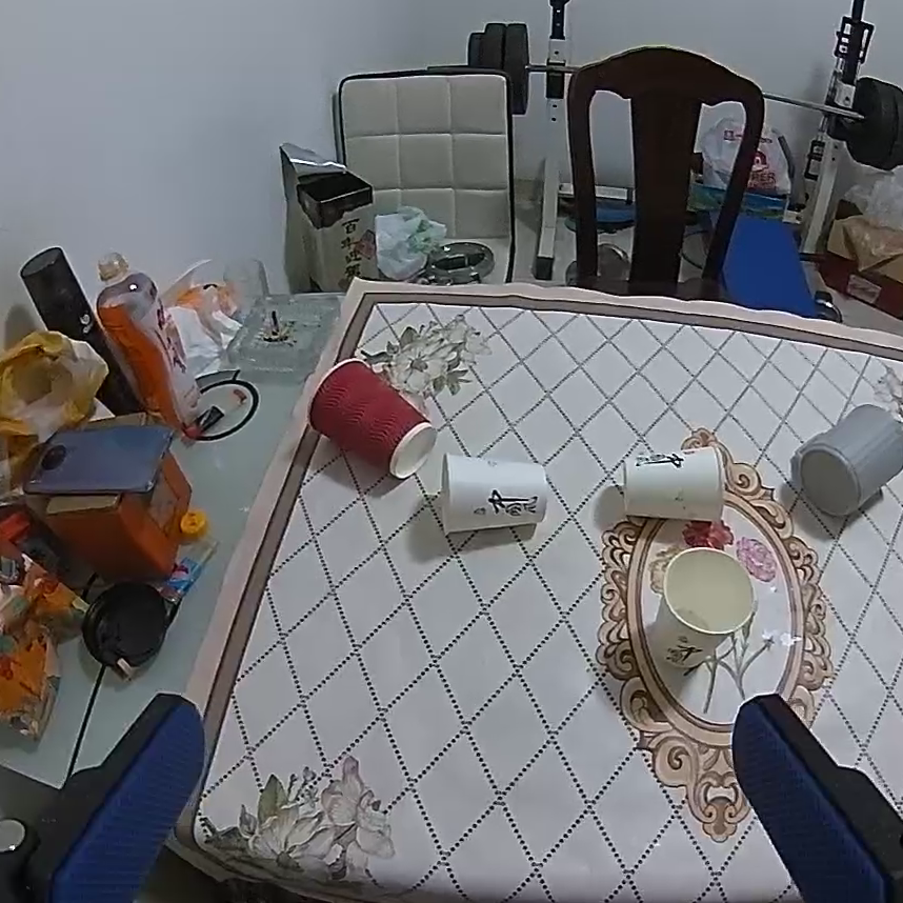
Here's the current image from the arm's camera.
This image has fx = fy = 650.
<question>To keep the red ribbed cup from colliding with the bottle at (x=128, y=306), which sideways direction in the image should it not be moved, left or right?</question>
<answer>left</answer>
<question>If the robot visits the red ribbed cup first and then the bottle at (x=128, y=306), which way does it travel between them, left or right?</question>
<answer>left</answer>
